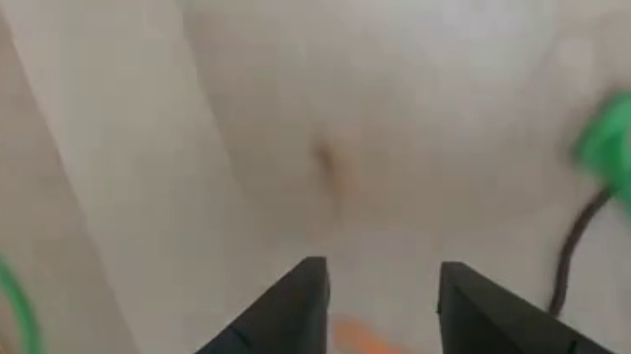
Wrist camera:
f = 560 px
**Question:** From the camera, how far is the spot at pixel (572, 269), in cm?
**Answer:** around 15.5 cm

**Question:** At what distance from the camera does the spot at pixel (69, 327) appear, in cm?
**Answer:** around 16.8 cm

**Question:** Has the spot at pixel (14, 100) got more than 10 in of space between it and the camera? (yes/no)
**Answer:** no

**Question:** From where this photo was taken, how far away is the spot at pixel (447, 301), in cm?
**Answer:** around 9.7 cm

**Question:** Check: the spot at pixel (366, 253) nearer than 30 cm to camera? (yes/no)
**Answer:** yes

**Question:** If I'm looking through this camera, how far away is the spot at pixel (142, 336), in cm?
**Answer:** around 16.7 cm

